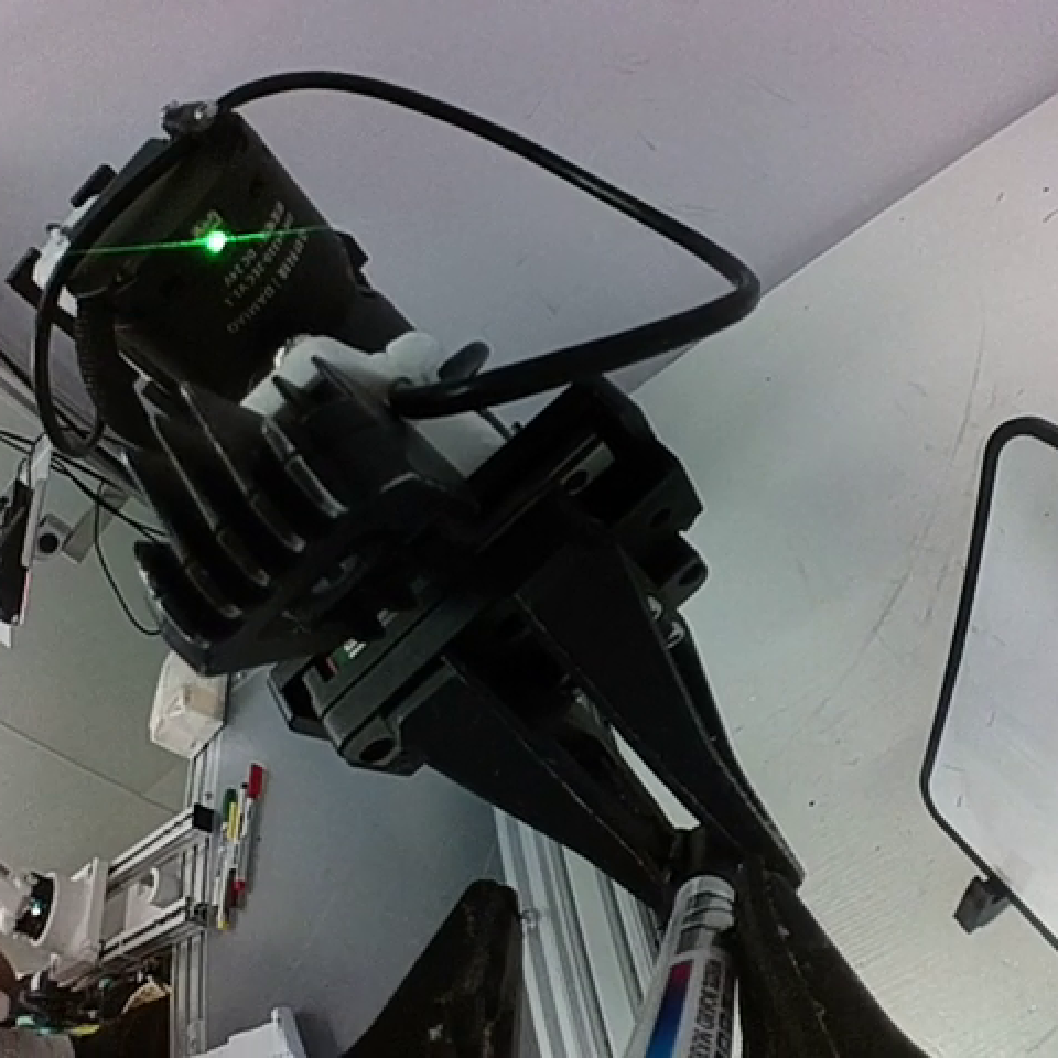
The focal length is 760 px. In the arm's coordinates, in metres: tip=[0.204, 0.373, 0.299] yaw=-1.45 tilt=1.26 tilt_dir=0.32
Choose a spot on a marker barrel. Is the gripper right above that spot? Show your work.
Marker barrel: pixel (682, 992)
Going straight down, the gripper lands at: (976, 1006)
Error right in the picture: about 0.014 m (measured parallel to the ground, though from here the point appears left of the landing spot)
Error up in the picture: about -0.014 m
Picture right, in the arm's axes = (cos(yaw), sin(yaw)) = (cos(-1.45), sin(-1.45)) = (0.121, -0.993)
Picture up, in the arm's axes = (-sin(yaw), cos(yaw)) = (0.993, 0.121)
Move = error right * picture right + error up * picture up = 0.014 * (0.121, -0.993) + (-0.014) * (0.993, 0.121) = (-0.012, -0.016) m
New position = tip + move = (0.204, 0.373) + (-0.012, -0.016) = (0.192, 0.357) m
Length of the move = sqrt((-0.012)^2 + (-0.016)^2) = 0.02000 m
Lined up (within 0.02 m)? 0.02000 >= 0.02, so no
